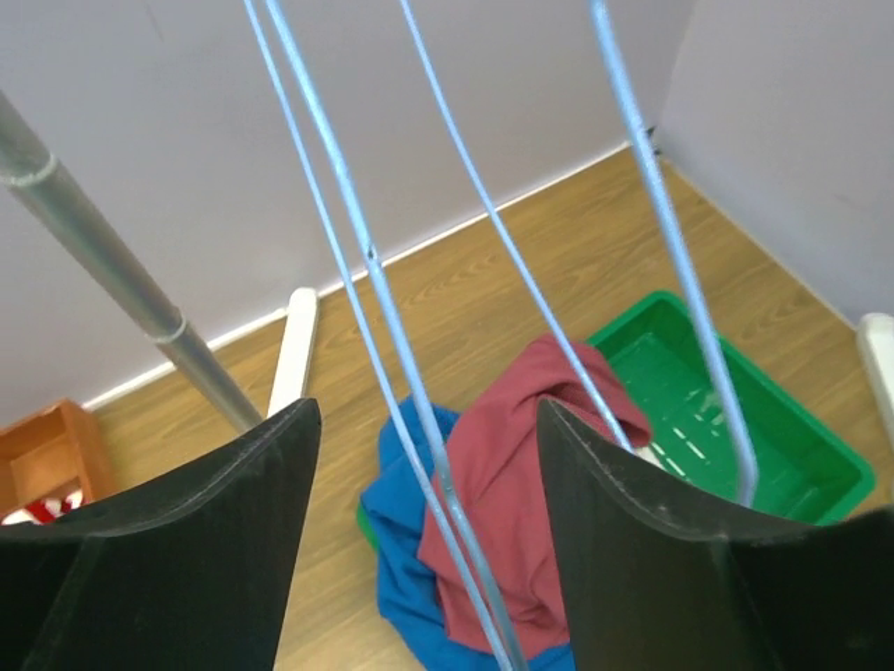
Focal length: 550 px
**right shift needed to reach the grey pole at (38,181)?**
no

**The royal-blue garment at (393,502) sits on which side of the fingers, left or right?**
left

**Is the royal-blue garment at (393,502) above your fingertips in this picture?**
no

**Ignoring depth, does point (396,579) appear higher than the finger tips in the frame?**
no

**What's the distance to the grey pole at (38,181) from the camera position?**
approx. 212 mm

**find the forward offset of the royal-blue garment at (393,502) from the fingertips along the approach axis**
approx. 97 mm

